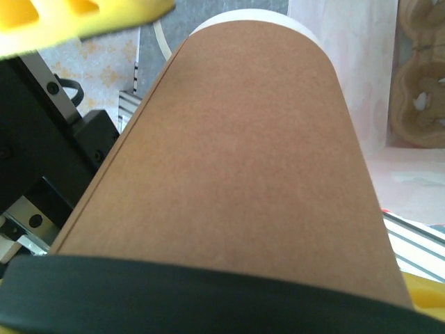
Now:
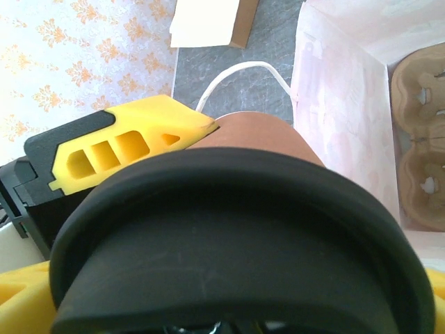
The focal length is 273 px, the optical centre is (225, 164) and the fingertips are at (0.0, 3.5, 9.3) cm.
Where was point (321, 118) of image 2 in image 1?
[321, 6]
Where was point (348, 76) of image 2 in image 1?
out of view
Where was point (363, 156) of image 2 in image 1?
[361, 62]
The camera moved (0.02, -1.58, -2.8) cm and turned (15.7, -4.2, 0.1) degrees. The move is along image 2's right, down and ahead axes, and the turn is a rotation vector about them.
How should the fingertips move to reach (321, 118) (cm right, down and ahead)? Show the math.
In image 1: (321, 6)
Lens distortion: small, but the parallax is too slight for a reliable depth
Depth by eye ~ 24.0 cm
Right of the camera = (x - centre x) * depth / focal length = (321 - 225) * 24.0 / 273 = 8.4 cm
Down from the camera = (y - centre y) * depth / focal length = (118 - 164) * 24.0 / 273 = -4.0 cm
Offset = (right, down, depth) - fingertips = (8.4, -4.0, 24.0) - (0.0, 3.5, 9.3) = (8.4, -7.5, 14.7) cm
Between the fingers? no
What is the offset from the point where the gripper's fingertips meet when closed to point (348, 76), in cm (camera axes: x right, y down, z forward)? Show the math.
In image 1: out of view, so can't triangulate
Depth by eye ~ 27.1 cm
Right of the camera ~ 12.4 cm
Down from the camera ~ -8.8 cm
Offset = (right, down, depth) - fingertips = (12.4, -8.8, 27.1) - (0.0, 3.5, 9.3) = (12.4, -12.3, 17.8) cm
Between the fingers? no
